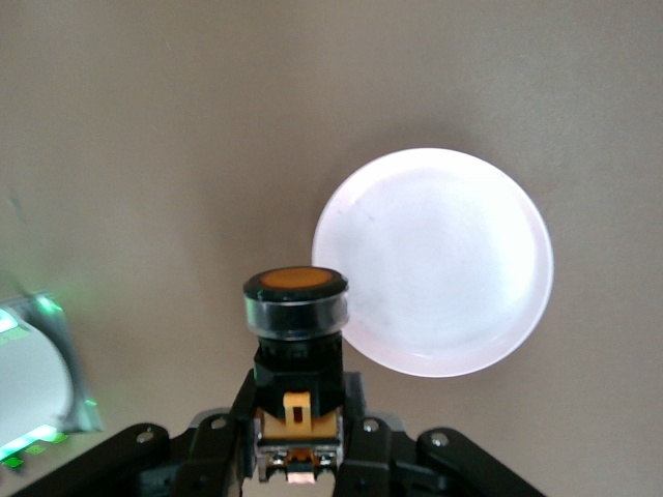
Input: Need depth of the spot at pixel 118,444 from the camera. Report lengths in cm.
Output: approximately 10.7 centimetres
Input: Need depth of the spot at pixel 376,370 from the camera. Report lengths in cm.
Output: approximately 36.6 centimetres
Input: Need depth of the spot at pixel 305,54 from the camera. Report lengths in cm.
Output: approximately 33.3 centimetres
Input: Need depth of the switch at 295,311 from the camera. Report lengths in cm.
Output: approximately 12.3 centimetres
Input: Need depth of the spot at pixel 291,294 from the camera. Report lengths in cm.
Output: approximately 12.4 centimetres
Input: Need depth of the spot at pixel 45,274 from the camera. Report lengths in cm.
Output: approximately 49.9 centimetres
